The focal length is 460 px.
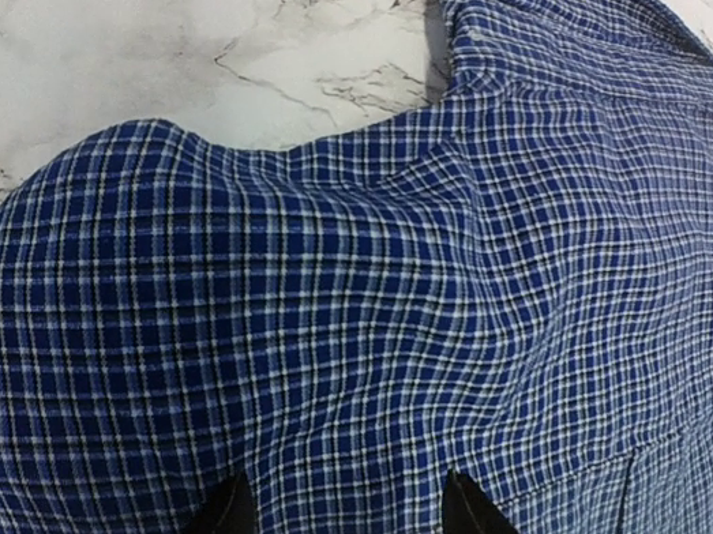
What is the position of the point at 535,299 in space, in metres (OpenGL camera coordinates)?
(0.054, -0.010, -0.132)

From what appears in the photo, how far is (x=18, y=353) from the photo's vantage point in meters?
0.086

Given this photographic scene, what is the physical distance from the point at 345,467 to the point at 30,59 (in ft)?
0.502

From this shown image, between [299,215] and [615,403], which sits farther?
[615,403]

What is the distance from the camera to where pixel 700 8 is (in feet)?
0.689

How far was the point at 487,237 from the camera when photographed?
12.9cm

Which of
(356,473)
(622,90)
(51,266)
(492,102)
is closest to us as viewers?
(51,266)

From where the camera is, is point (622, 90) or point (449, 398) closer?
point (449, 398)

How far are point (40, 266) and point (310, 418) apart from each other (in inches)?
3.00

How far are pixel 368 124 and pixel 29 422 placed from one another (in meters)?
0.125

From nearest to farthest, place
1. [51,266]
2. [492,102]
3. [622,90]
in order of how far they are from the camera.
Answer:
[51,266] < [492,102] < [622,90]

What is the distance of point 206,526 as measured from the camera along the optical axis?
0.070 m

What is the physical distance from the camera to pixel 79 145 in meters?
0.096

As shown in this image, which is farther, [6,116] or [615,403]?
[615,403]

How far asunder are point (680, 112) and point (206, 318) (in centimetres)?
21.2

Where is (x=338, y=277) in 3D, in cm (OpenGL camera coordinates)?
(-0.4, -0.2, -10.7)

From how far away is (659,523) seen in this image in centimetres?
15.1

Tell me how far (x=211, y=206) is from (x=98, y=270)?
0.101ft

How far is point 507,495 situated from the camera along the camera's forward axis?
12.8 centimetres

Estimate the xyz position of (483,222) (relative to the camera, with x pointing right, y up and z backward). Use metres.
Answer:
(0.037, 0.013, -0.129)

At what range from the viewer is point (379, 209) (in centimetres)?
11.2

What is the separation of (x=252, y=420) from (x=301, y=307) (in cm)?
3.1

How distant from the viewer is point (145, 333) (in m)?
0.097
